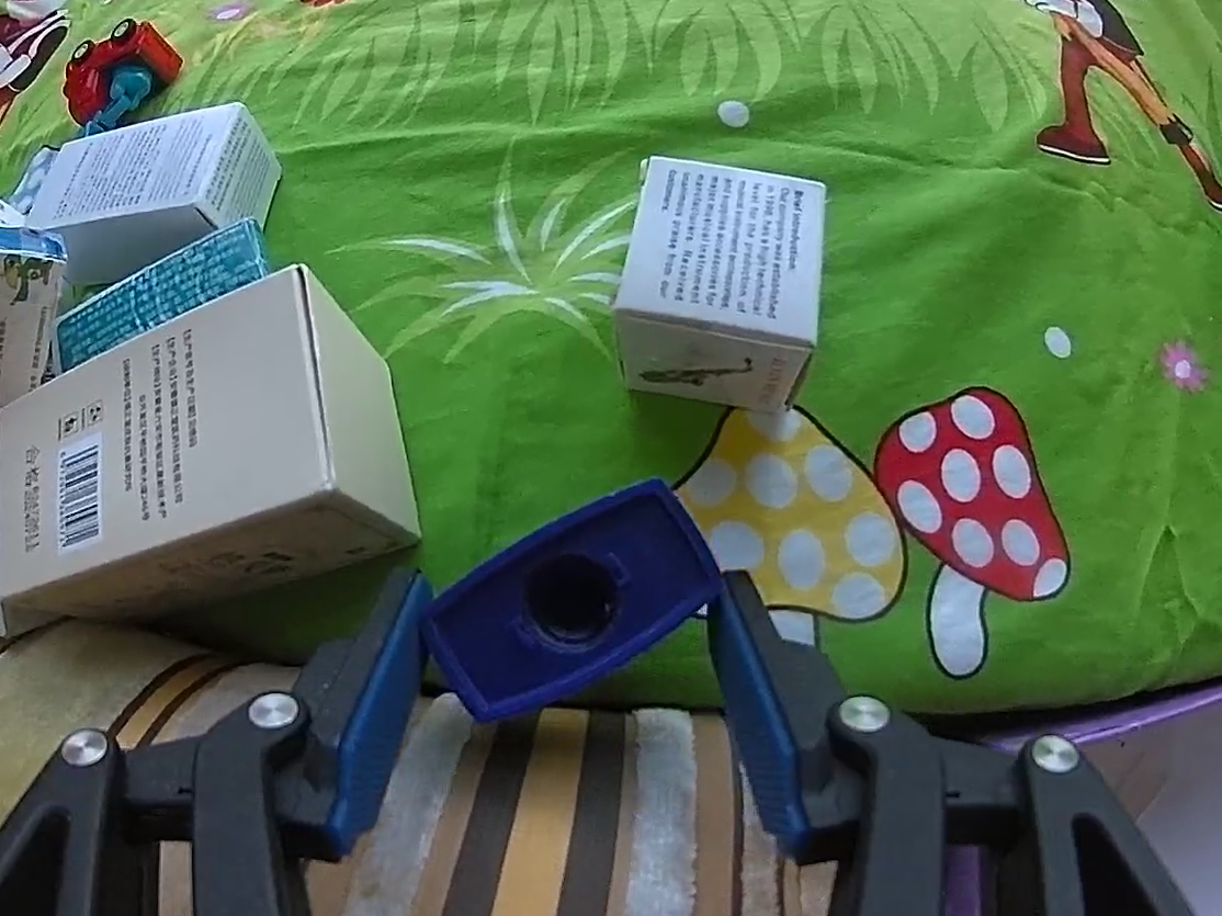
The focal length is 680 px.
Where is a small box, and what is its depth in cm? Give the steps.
Position in the image: (723, 270)
Edges: (623, 268), (818, 301)
Size in the image = sqrt((818 - 623)^2 + (301 - 268)^2) = 198 px
Physical size ≈ 3.9 cm
Distance from the camera = focal length * physical size / size in the image = 680 * 3.9 / 198 = 13.4 cm
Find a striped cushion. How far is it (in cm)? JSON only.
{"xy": [570, 914], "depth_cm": 8.5}
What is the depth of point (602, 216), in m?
0.183
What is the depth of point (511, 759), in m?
0.115
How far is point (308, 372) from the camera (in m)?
0.118
